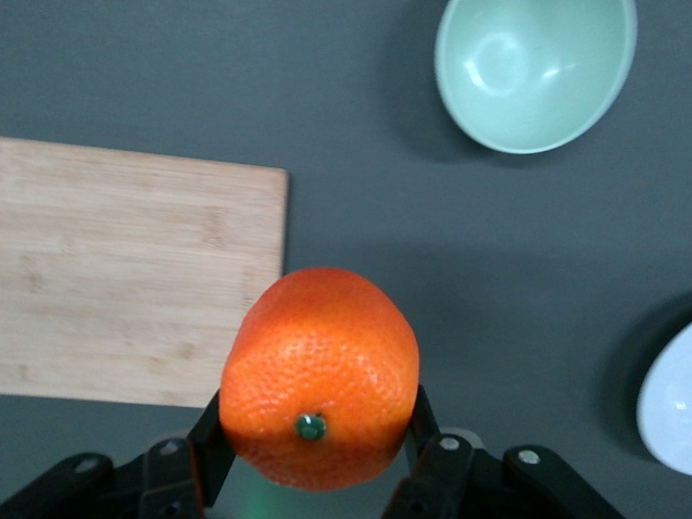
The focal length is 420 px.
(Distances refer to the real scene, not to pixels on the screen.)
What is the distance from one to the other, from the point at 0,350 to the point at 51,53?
26.6 cm

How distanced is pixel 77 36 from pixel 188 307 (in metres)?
0.230

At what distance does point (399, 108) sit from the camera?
347 millimetres

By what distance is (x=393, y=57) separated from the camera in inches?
13.22

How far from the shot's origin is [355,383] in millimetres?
115

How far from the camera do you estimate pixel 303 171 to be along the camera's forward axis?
1.179 ft

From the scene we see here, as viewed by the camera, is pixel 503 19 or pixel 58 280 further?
pixel 58 280

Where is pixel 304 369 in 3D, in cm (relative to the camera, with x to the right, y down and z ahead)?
(-1.1, 3.0, 11.4)

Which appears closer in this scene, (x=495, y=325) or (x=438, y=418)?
(x=495, y=325)

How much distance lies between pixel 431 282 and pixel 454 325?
5.2 centimetres

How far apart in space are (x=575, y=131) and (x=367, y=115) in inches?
6.23

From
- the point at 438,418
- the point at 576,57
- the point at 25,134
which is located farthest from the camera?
the point at 438,418

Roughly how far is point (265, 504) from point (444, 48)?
490 millimetres

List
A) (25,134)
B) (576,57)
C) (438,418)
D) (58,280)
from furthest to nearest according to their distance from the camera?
(438,418)
(58,280)
(25,134)
(576,57)

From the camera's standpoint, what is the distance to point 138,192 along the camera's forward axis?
346 millimetres

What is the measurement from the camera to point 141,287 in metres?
0.372

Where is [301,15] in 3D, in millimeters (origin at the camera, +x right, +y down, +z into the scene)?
(-34, -188, 324)

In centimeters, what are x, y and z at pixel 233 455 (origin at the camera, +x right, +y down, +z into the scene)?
(-3.8, 6.7, 14.2)

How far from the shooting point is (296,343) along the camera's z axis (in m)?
0.116

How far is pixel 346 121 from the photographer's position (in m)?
0.349

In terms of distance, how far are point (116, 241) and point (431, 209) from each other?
0.274m

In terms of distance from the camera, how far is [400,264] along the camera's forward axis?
38.9 centimetres

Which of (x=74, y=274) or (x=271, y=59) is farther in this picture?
(x=74, y=274)
